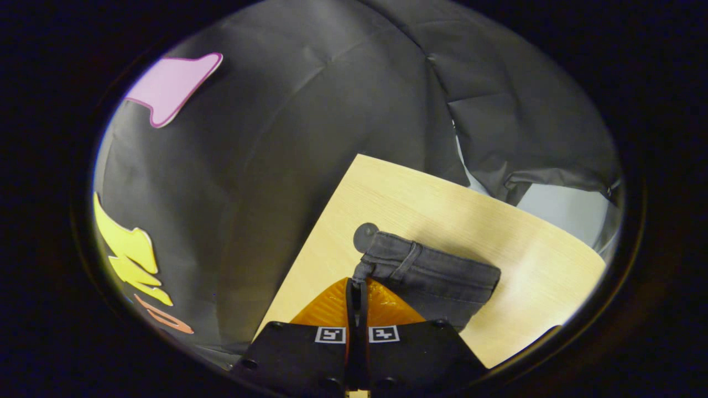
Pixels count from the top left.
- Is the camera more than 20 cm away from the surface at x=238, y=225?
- yes
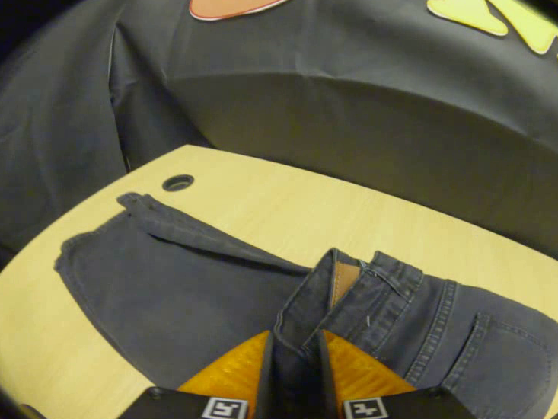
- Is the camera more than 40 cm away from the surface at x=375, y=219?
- no
